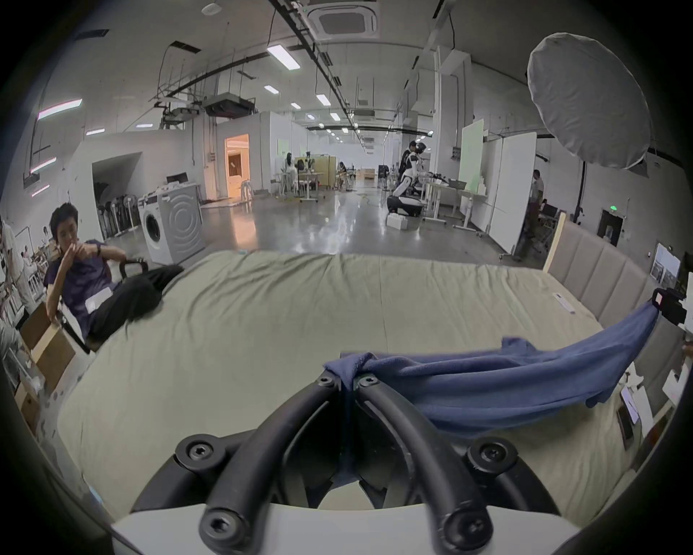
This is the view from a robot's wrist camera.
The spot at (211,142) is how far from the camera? Its depth is about 4.98 metres.
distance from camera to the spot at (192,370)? Roughly 0.37 metres from the viewpoint.
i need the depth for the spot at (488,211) Somewhere near 2.96 metres.
